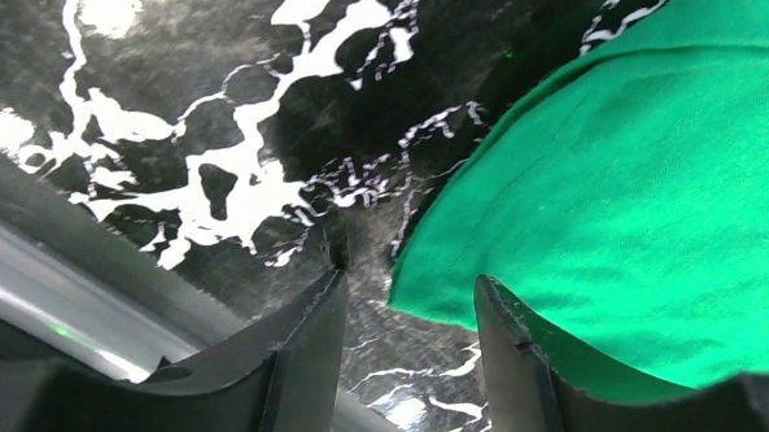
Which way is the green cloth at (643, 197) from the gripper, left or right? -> To reach the green cloth at (643, 197), the hand has to go right.
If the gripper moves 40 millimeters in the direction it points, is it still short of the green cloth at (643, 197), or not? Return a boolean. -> false
